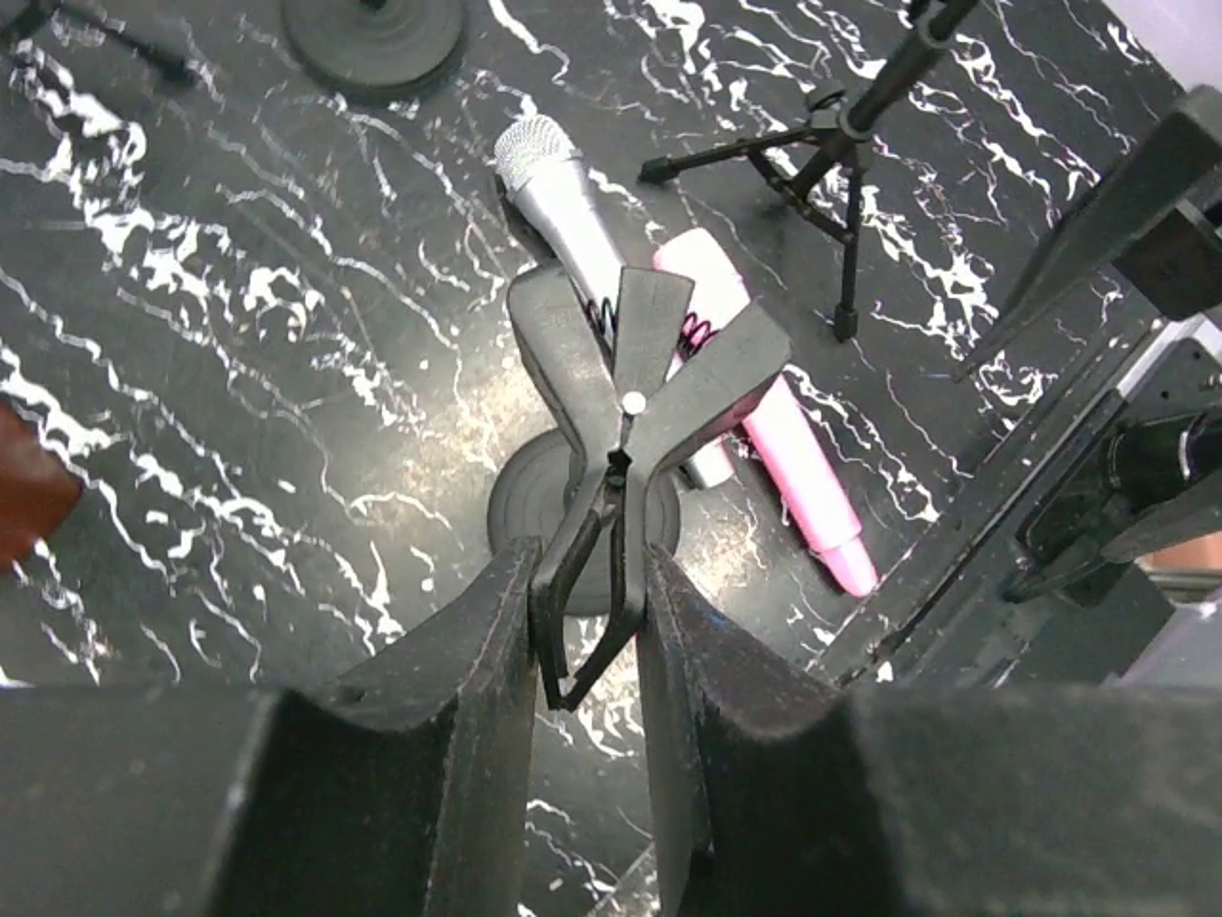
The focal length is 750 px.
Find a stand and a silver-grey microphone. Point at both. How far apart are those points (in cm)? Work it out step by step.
Stand: pixel (371, 48), depth ≈ 43.5 cm
Silver-grey microphone: pixel (541, 167), depth ≈ 41.5 cm
Difference across the image ≈ 12.9 cm
Depth difference = 43.5 − 41.5 = 2.0 cm
Straight-line distance = √(difference across the image² + depth difference²) = √(12.9² + 2.0²) = 13.1 cm
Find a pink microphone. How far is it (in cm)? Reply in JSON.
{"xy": [778, 428], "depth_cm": 42.8}
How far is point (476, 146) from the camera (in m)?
0.454
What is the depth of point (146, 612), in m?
0.397
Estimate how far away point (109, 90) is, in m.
0.424
